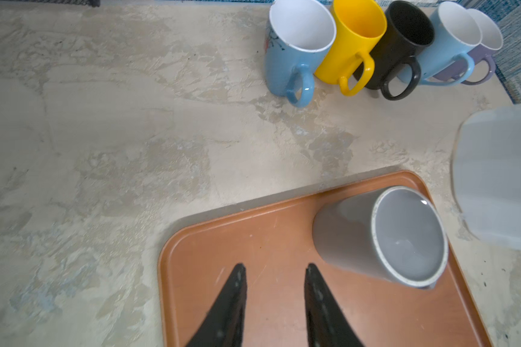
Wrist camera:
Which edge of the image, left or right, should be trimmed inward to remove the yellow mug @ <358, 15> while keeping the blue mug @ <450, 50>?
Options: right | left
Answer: left
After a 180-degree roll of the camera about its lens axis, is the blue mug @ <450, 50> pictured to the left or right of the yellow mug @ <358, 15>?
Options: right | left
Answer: left
